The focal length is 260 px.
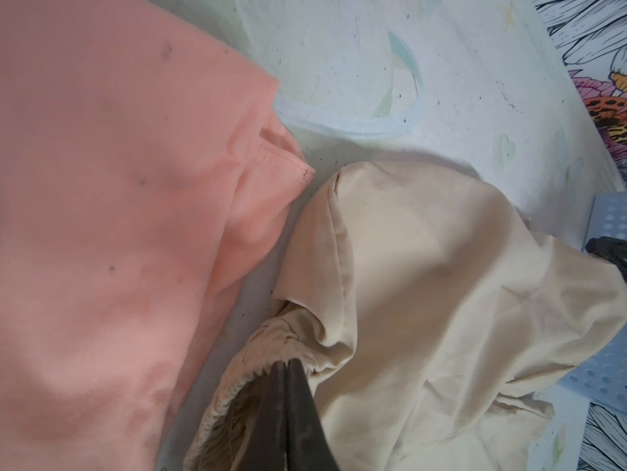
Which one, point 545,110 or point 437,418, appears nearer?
point 437,418

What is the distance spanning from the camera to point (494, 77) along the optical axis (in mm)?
308

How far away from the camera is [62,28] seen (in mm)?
82

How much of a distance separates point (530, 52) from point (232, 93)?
1.365 ft

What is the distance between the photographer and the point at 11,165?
3.32 inches

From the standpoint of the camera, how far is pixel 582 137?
462 mm

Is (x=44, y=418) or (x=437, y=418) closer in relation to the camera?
(x=44, y=418)

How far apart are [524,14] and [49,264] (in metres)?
0.50

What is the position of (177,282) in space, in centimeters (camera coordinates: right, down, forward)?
(-6.2, 2.0, 11.5)

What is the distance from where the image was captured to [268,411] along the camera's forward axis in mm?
71

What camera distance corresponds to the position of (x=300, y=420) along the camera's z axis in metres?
0.07

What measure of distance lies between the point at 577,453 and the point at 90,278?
0.83m

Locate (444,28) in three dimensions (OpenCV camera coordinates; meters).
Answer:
(0.121, -0.181, 0.255)

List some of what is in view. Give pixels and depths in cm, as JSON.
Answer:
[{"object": "beige shorts", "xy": [429, 285], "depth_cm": 21.9}]

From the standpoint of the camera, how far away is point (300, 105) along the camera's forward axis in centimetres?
17.6

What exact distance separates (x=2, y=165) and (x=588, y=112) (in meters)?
0.69

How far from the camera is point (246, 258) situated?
0.15 metres
